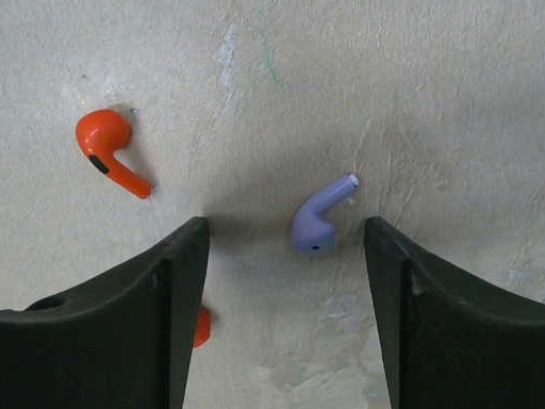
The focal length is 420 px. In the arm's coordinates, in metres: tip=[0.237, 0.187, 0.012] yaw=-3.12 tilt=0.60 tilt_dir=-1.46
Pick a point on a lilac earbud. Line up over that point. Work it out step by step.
Lilac earbud: pixel (312, 234)
Spot straight below the gripper: (287, 223)
Offset right in the image ≈ 0.010 m
Offset up in the image ≈ -0.003 m
Image right, in the arm's axes = (cos(yaw), sin(yaw)) = (cos(-3.12), sin(-3.12)) = (-1.000, -0.022)
Image up, in the arm's axes = (-sin(yaw), cos(yaw)) = (0.022, -1.000)
Move = offset right × image right + offset up × image up = 0.010 × (-1.000, -0.022) + (-0.003) × (0.022, -1.000) = (-0.010, 0.003) m
Target = tip + move = (0.237, 0.187) + (-0.010, 0.003) = (0.227, 0.190) m
Distance to move = √((-0.010)² + 0.003²) = 0.010 m
Lined up to begin with (within 0.02 m)? 0.010 < 0.02, so yes
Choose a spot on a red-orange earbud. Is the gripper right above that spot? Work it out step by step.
Red-orange earbud: pixel (102, 131)
Spot straight below the gripper: (287, 223)
Offset right in the image ≈ -0.057 m
Offset up in the image ≈ 0.035 m
Image right, in the arm's axes = (cos(yaw), sin(yaw)) = (cos(-3.12), sin(-3.12)) = (-1.000, -0.022)
Image up, in the arm's axes = (-sin(yaw), cos(yaw)) = (0.022, -1.000)
Move = offset right × image right + offset up × image up = -0.057 × (-1.000, -0.022) + 0.035 × (0.022, -1.000) = (0.058, -0.034) m
Target = tip + move = (0.237, 0.187) + (0.058, -0.034) = (0.295, 0.153) m
Distance to move = √(0.058² + (-0.034)²) = 0.067 m
Lined up (within 0.02 m)? 0.067 ≥ 0.02, so no
